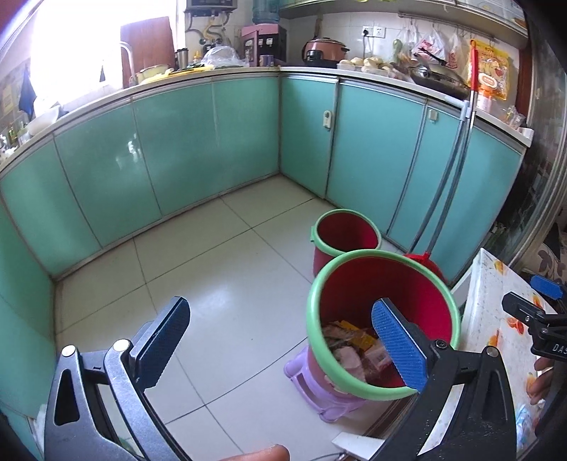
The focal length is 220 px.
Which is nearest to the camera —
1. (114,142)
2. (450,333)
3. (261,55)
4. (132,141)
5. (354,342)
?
(450,333)

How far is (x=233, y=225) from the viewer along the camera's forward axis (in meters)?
1.136

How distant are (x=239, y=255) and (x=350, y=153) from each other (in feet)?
2.372

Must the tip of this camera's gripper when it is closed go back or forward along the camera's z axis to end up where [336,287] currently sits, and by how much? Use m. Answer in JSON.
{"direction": "forward", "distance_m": 0.226}

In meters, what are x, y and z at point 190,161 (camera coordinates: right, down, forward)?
(-0.470, -0.377, 1.040)

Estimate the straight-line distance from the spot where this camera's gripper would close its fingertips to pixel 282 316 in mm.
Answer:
684

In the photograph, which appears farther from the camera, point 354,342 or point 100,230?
point 100,230

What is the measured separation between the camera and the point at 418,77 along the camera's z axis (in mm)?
606

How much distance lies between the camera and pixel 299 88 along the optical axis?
3.268 feet

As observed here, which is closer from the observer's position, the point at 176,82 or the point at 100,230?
the point at 176,82

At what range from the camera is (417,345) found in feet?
0.213

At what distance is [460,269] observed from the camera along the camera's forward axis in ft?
2.325

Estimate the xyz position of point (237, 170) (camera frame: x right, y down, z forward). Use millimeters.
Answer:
(-259, -384, 1281)

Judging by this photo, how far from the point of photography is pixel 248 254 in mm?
987

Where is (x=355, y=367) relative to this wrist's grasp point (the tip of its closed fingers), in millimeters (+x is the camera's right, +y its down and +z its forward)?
(136, 202, 186)

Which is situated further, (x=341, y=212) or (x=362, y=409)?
(x=341, y=212)

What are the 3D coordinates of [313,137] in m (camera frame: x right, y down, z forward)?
(0.186, -0.527, 1.101)

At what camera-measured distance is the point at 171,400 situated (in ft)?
1.619

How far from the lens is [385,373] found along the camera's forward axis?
0.334 meters

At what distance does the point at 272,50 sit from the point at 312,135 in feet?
2.475

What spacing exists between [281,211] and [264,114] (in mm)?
598

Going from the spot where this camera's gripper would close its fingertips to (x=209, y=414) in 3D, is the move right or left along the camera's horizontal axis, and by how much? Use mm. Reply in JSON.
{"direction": "left", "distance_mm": 219}

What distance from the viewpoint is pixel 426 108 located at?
1.896 feet

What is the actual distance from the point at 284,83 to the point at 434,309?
4.217 ft

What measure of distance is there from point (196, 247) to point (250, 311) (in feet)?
1.441

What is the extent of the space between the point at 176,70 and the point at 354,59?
108.4 cm

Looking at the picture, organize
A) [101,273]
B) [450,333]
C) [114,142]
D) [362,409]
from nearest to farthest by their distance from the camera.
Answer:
[450,333] → [362,409] → [114,142] → [101,273]
